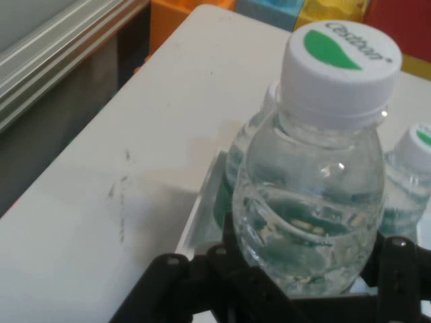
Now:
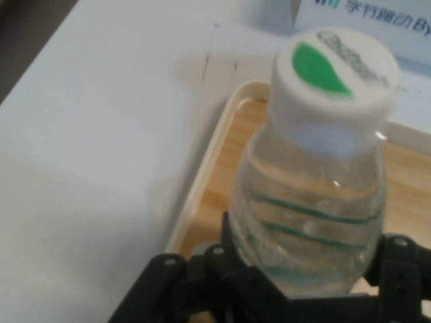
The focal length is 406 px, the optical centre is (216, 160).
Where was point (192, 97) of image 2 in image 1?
out of view
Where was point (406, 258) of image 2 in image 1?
on the gripper
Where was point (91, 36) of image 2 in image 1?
out of view
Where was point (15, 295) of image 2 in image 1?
out of view
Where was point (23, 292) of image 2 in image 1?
out of view
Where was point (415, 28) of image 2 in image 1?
out of view
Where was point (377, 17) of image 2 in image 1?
out of view
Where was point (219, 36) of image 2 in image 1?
out of view
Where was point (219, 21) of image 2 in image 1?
out of view
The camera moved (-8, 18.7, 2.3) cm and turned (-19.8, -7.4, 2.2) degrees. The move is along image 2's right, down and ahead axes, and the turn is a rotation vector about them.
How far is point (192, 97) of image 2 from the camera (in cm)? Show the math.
Same point in image 1: out of view, so can't triangulate
Depth ≈ 29.9 cm
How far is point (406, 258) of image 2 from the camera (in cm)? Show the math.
Same point in image 1: it moves with the camera, so can't triangulate
Depth ≈ 12.8 cm
